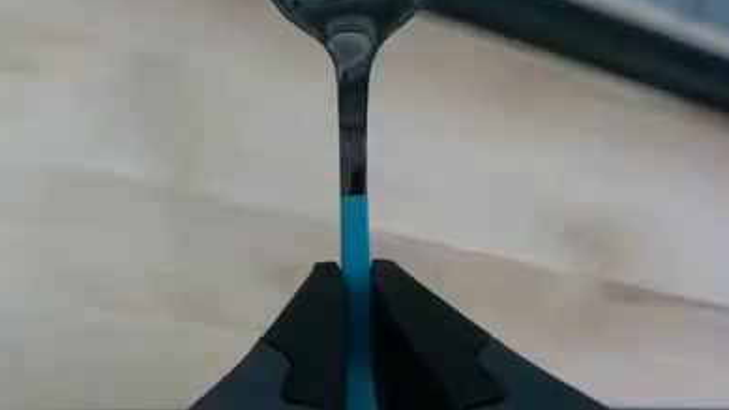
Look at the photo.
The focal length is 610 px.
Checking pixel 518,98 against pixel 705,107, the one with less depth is pixel 518,98.
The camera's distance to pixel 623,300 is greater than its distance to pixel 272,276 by five centimetres.
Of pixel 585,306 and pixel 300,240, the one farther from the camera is pixel 585,306.
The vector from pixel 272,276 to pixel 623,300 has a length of fourteen centimetres.
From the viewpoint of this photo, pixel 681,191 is twenty-seven centimetres away.
